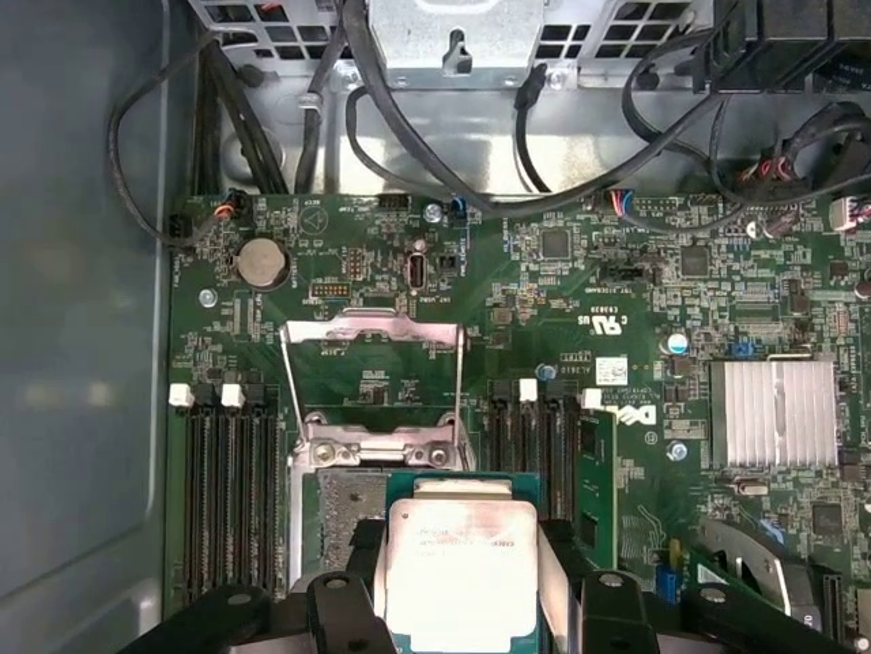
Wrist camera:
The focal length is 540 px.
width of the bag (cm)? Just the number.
no bag visible

